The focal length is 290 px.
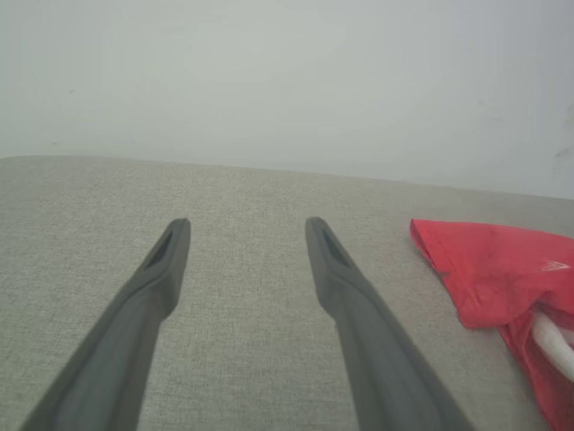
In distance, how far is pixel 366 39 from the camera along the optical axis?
516mm

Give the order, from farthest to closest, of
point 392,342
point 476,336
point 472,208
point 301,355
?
point 472,208, point 476,336, point 301,355, point 392,342

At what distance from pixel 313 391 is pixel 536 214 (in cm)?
43.5

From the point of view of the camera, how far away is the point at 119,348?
0.059 m

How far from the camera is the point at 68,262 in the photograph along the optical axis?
0.743 ft

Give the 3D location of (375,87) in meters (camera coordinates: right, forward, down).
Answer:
(0.167, 0.565, -0.244)

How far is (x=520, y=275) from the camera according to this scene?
0.225m

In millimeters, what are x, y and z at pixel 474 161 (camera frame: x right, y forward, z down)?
(417, 682, -120)

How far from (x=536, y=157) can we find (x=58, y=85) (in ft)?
3.346

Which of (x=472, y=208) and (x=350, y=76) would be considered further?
(x=350, y=76)

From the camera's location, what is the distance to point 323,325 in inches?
8.62

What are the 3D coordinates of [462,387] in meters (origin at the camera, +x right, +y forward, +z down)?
(0.115, 0.201, 0.113)

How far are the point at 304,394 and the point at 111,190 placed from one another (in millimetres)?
295

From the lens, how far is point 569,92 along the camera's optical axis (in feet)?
1.993

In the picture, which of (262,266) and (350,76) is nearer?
(262,266)

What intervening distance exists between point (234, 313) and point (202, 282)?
1.50 inches

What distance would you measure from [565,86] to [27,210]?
92.8cm

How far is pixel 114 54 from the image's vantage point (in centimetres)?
48.0

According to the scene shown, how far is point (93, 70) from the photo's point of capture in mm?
490

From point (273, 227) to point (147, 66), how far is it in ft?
1.375

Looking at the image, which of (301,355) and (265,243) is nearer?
(301,355)

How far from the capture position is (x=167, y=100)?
0.535 meters

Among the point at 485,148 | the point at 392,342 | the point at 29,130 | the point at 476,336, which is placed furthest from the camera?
the point at 485,148
